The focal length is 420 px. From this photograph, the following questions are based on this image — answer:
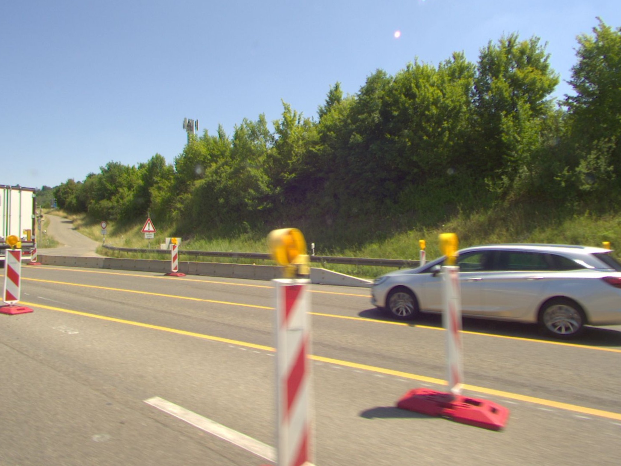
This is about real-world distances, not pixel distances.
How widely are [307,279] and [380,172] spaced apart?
23.6 metres

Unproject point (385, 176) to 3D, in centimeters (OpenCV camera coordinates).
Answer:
(447, -324, 2523)

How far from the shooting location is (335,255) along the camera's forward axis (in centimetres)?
2312

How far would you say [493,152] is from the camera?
76.0 feet

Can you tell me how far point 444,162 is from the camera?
79.4 feet

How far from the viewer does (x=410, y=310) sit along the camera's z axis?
8.21 m

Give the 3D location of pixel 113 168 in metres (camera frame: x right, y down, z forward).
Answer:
(-36.76, -11.51, 76.93)

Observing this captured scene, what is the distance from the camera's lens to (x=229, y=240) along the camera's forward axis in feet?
99.4

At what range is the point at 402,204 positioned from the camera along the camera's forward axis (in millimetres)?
25677

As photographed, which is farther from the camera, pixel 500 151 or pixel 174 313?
pixel 500 151

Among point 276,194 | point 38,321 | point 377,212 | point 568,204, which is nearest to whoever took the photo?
point 38,321

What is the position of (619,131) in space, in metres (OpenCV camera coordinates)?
(14.22, -4.51, 20.04)

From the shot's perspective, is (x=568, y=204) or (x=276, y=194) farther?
(x=276, y=194)

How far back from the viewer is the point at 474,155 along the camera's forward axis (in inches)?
980

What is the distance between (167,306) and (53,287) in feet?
18.4

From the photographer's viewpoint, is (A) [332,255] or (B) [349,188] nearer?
(A) [332,255]

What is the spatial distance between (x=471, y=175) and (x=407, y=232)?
5.45 m

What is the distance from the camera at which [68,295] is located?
10.9m

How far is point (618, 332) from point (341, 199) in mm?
21068

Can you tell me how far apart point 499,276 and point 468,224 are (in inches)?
593

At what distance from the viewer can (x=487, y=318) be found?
745 centimetres

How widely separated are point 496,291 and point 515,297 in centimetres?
31

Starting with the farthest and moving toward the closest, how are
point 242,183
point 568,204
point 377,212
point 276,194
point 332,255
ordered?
point 242,183 > point 276,194 > point 377,212 > point 332,255 > point 568,204
